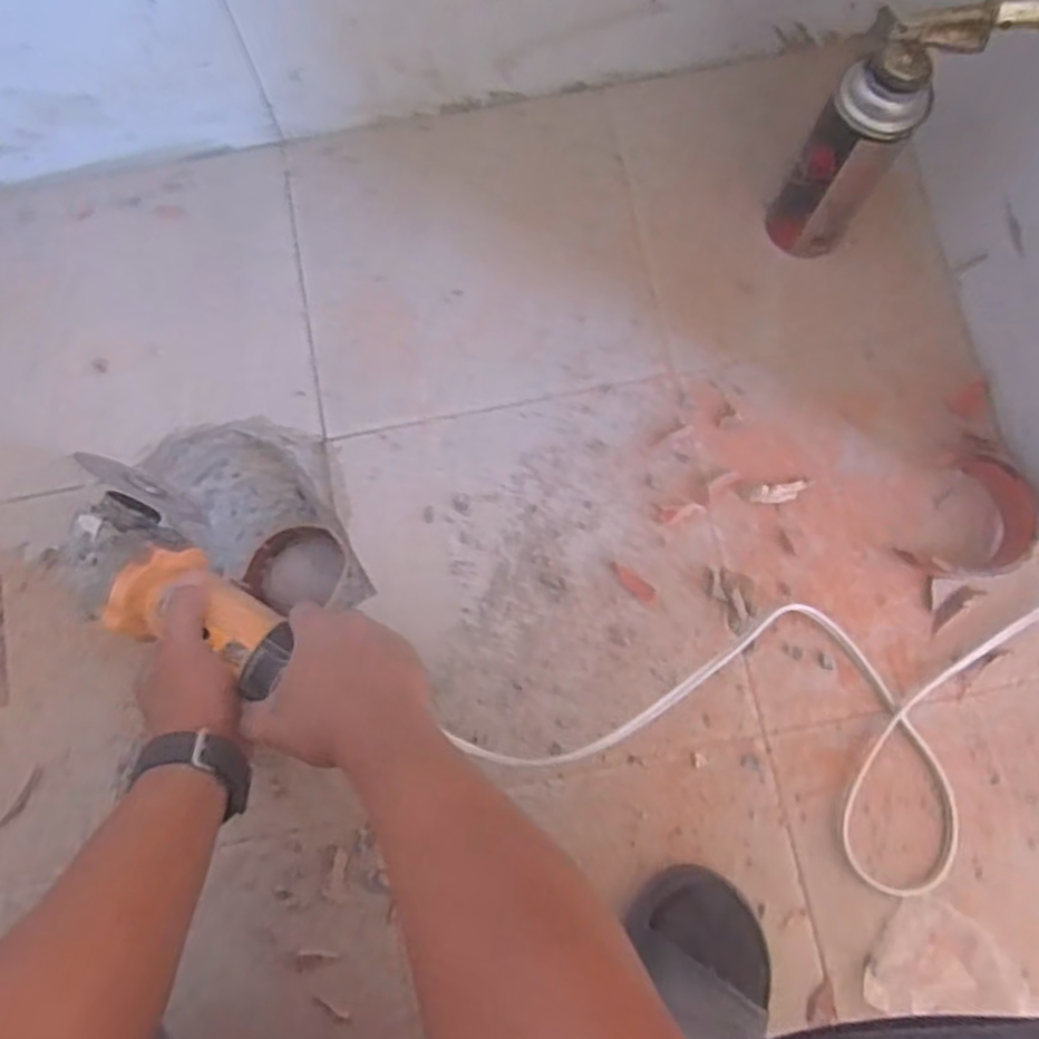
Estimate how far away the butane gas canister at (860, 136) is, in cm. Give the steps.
Edges: (920, 46), (778, 248)
Physical size ≈ 19.0 cm
Size in pixels = √((920 - 778)² + (248 - 46)²) = 247 px
Focal length ≈ 780 px
Depth = focal length · physical size / size in pixels = 780 · 19.0 / 247 = 60.0 cm
